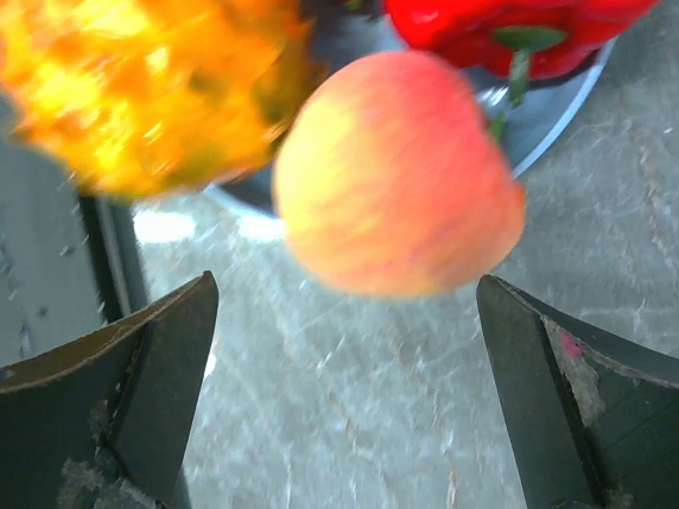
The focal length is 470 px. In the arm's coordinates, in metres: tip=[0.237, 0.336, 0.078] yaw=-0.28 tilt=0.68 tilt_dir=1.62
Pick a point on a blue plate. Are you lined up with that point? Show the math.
Blue plate: at (563, 106)
Spot straight below the gripper: (385, 237)
Offset right in the picture ≈ 0.066 m
Offset up in the picture ≈ 0.057 m
Picture right, in the arm's axes = (cos(yaw), sin(yaw)) = (cos(-0.28), sin(-0.28)) = (0.961, -0.276)
Picture up, in the arm's axes = (-sin(yaw), cos(yaw)) = (0.276, 0.961)
Move = offset right · picture right + offset up · picture up = 0.066 · (0.961, -0.276) + 0.057 · (0.276, 0.961) = (0.079, 0.037) m
Target = tip + move = (0.237, 0.336) + (0.079, 0.037) = (0.316, 0.373) m
Distance to move = √(0.079² + 0.037²) = 0.087 m
Lined up (within 0.02 m)? 0.087 ≥ 0.02, so no
